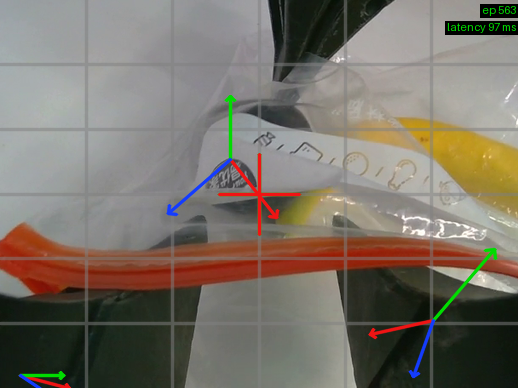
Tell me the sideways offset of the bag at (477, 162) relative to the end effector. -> right by 10.3 centimetres
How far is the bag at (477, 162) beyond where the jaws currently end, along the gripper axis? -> around 3.1 centimetres
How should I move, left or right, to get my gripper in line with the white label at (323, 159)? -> right
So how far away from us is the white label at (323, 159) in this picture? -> around 11.7 centimetres
